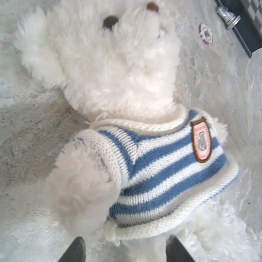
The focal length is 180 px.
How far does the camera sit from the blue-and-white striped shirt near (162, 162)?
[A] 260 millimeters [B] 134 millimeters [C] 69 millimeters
B
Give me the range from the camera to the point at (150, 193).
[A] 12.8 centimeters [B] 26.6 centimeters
A
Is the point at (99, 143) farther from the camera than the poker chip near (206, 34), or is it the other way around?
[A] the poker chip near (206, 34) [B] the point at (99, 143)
A
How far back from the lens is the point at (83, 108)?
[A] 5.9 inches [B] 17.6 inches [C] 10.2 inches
A
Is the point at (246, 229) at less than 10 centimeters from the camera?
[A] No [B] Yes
A
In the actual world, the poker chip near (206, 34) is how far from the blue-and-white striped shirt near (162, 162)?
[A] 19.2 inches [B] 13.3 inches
B
